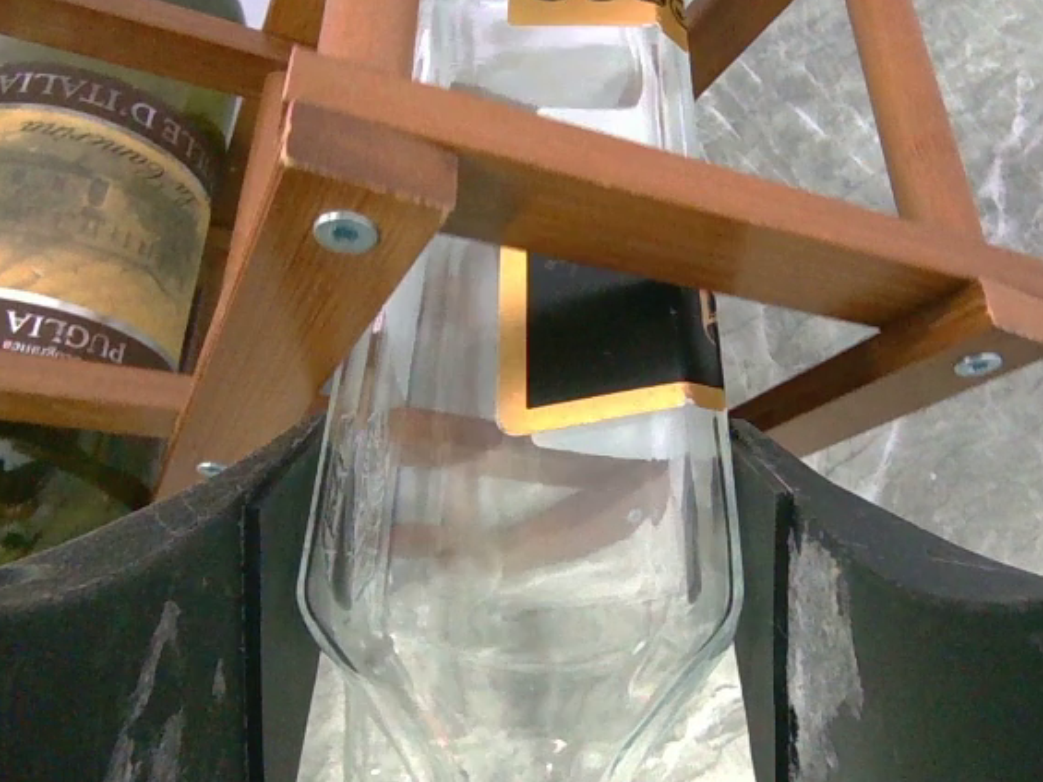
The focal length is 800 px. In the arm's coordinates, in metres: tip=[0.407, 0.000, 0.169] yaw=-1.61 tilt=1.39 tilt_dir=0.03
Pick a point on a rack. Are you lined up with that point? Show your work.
Rack: at (403, 152)
Going straight down, the gripper lands at: (535, 437)
Offset right in the image: about 0.010 m (measured parallel to the ground, though from here the point appears left of the landing spot)
Offset up in the image: about 0.007 m
Image right, in the arm's axes = (cos(yaw), sin(yaw)) = (cos(-1.61), sin(-1.61)) = (-0.039, -0.999)
Image up, in the arm's axes = (-sin(yaw), cos(yaw)) = (0.999, -0.039)
Move = offset right * image right + offset up * image up = 0.010 * (-0.039, -0.999) + 0.007 * (0.999, -0.039) = (0.007, -0.010) m
New position = tip + move = (0.407, 0.000) + (0.007, -0.010) = (0.414, -0.010) m
Length of the move = sqrt(0.007^2 + (-0.010)^2) = 0.012 m
Lined up (within 0.02 m)? 0.012 < 0.02, so yes
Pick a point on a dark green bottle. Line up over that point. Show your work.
Dark green bottle: at (43, 259)
Going straight down, the gripper lands at: (535, 437)
Offset right in the image: about -0.127 m
Offset up in the image: about 0.058 m
Image right, in the arm's axes = (cos(yaw), sin(yaw)) = (cos(-1.61), sin(-1.61)) = (-0.039, -0.999)
Image up, in the arm's axes = (-sin(yaw), cos(yaw)) = (0.999, -0.039)
Move = offset right * image right + offset up * image up = -0.127 * (-0.039, -0.999) + 0.058 * (0.999, -0.039) = (0.063, 0.125) m
New position = tip + move = (0.407, 0.000) + (0.063, 0.125) = (0.470, 0.125) m
Length of the move = sqrt(0.063^2 + 0.125^2) = 0.140 m
Already lined up (within 0.02 m)? 0.140 >= 0.02, so no
